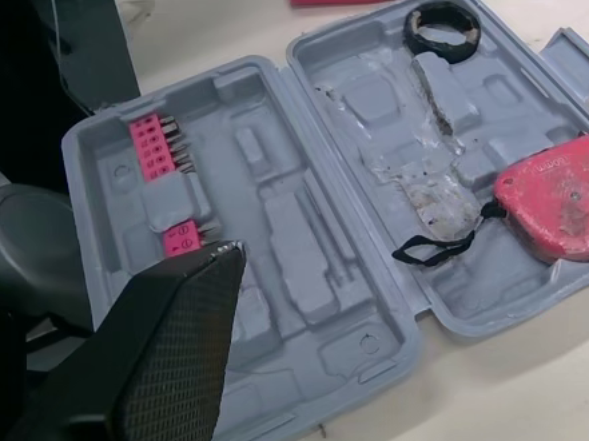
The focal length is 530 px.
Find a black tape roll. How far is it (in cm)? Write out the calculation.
Position in the image: (444, 12)
Edge pixels: (406, 21), (479, 40)
Size in pixels = sqrt((479 - 406)**2 + (40 - 21)**2) = 75 px
Actual size ~ 4.4 cm
Depth = focal length * actual size / size in pixels = 530 * 4.4 / 75 = 31.1 cm
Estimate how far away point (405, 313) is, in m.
0.212
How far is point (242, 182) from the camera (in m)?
0.267
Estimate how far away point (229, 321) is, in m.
0.091
